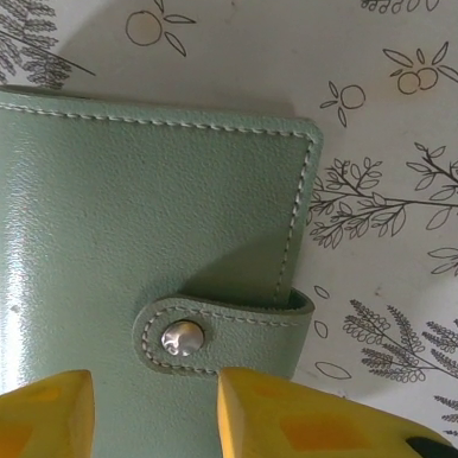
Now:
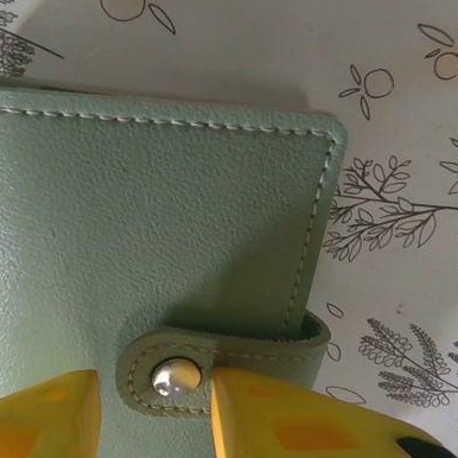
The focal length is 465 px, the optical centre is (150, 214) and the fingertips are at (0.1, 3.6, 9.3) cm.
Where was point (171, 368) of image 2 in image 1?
[179, 329]
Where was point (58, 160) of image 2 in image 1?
[91, 154]
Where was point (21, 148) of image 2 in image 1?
[62, 144]
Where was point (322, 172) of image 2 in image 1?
[303, 167]
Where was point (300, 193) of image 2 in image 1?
[285, 184]
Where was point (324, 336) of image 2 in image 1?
[309, 308]
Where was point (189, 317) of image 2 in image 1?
[194, 286]
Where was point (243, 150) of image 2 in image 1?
[239, 147]
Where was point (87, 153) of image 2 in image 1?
[114, 148]
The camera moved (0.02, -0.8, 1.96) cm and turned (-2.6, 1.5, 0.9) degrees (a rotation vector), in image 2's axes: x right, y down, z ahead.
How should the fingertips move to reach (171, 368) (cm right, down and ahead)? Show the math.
Match in image 1: (179, 329)
Lens distortion: small
With the camera's turn undone = (179, 329) rotated by (2.6, -1.5, -0.9) degrees = (168, 306)
Shift in y = 306 − 368 = -62 px
Pixels from centre = 306 − 214 = 92 px
Depth = (focal length × move down − pixels from centre × move ahead) ÷ shift = (465 × (-0.8) − 92 × 1.96) ÷ (-62) = (-372 − 180.32) ÷ (-62) = -552.32 ÷ (-62) = 8.9 cm
Right of the camera = (x − centre x) × depth ÷ focal length = (171 − 150) × 8.9 ÷ 465 = 0.4 cm
Down from the camera = (y − centre y) × depth ÷ focal length = (368 − 214) × 8.9 ÷ 465 = 2.9 cm
From the fingertips = (right, down, depth) − fingertips = (0.4, 2.9, 8.9) − (0.1, 3.6, 9.3) = (0.3, -0.7, -0.4) cm
Would the fingertips close on that exact spot? yes
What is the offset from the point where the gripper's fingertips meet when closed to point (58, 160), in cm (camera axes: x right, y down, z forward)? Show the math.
Match in image 1: (91, 154)
Lens distortion: small
With the camera's turn undone = (91, 154) rotated by (2.6, -1.5, -0.9) degrees = (77, 133)
Shift in y = 133 − 160 = -27 px
Pixels from centre = 133 − 214 = -81 px
Depth = (focal length × move down − pixels from centre × move ahead) ÷ shift = (465 × (-0.8) − (-81) × 1.96) ÷ (-27) = (-372 − (-158.76)) ÷ (-27) = -213.24 ÷ (-27) = 7.9 cm
Right of the camera = (x − centre x) × depth ÷ focal length = (58 − 150) × 7.9 ÷ 465 = -1.6 cm
Down from the camera = (y − centre y) × depth ÷ focal length = (160 − 214) × 7.9 ÷ 465 = -0.9 cm
From the fingertips = (right, down, depth) − fingertips = (-1.6, -0.9, 7.9) − (0.1, 3.6, 9.3) = (-1.7, -4.5, -1.4) cm
Would the fingertips close on that exact spot? no
